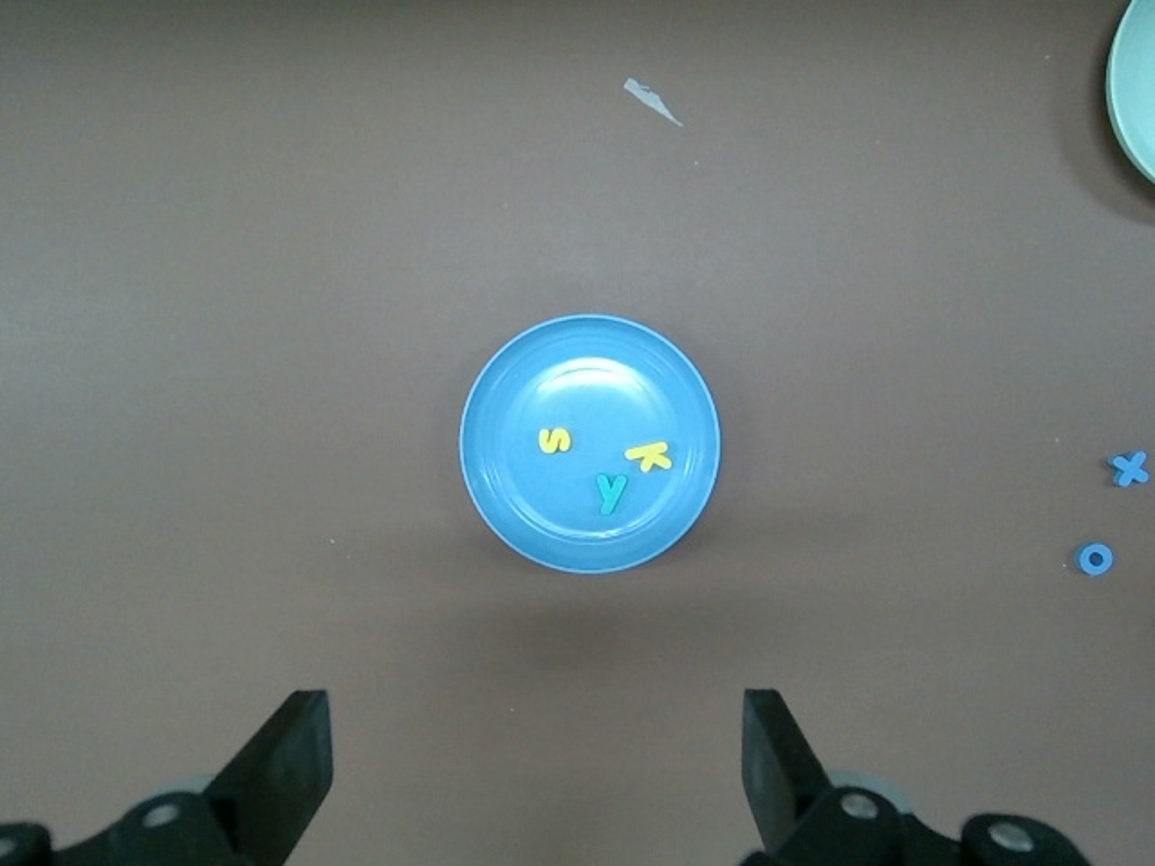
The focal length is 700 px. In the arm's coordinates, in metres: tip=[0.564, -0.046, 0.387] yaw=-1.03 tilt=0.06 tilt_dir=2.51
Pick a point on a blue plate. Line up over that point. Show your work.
Blue plate: at (591, 441)
Where the gripper would land: (597, 465)
Offset right in the picture ~ -0.005 m
Offset up in the picture ~ 0.018 m
Picture right, in the arm's axes = (cos(yaw), sin(yaw)) = (cos(-1.03), sin(-1.03)) = (0.515, -0.857)
Picture up, in the arm's axes = (-sin(yaw), cos(yaw)) = (0.857, 0.515)
Move = offset right * picture right + offset up * picture up = -0.005 * (0.515, -0.857) + 0.018 * (0.857, 0.515) = (0.013, 0.014) m
New position = tip + move = (0.564, -0.046) + (0.013, 0.014) = (0.577, -0.032) m
Length of the move = sqrt(0.013**2 + 0.014**2) = 0.019 m
Already lined up (within 0.02 m)? 0.019 < 0.02, so yes
